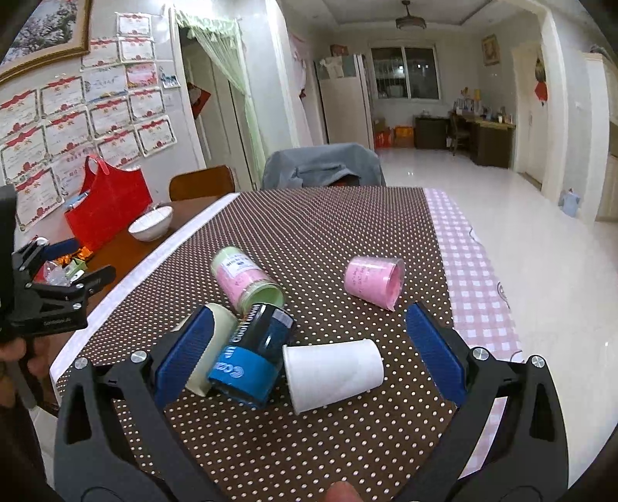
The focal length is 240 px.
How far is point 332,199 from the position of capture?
2.088 ft

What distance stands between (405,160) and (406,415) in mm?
3793

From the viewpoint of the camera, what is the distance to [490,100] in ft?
9.330

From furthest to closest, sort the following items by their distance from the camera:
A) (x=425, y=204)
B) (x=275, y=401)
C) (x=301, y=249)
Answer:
(x=425, y=204)
(x=301, y=249)
(x=275, y=401)

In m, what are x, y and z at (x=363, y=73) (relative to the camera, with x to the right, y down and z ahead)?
(0.811, -2.507, 2.902)

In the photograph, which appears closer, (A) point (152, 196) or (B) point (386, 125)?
(A) point (152, 196)

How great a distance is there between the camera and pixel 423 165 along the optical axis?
10.223ft

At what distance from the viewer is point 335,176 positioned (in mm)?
896

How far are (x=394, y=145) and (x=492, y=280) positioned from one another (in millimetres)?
4659

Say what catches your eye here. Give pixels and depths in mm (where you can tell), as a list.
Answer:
- pink checked cloth (471, 270): 321 mm
- red bag (108, 201): 708 mm
- grey cloth (321, 168): 934 mm
- cream cup (211, 348)
- pink cup (375, 280): 279 mm
- white paper cup (334, 373): 183 mm

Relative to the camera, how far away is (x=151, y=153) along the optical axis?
43.19 inches

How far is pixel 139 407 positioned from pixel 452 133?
4806 mm

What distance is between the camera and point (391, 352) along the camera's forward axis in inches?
9.55

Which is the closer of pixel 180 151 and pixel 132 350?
pixel 132 350

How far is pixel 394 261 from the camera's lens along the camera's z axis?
287 millimetres

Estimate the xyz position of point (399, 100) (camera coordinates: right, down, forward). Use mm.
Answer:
(1821, -2790, 3971)

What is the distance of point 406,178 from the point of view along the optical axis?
273.0cm

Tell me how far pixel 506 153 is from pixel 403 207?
147.12 inches
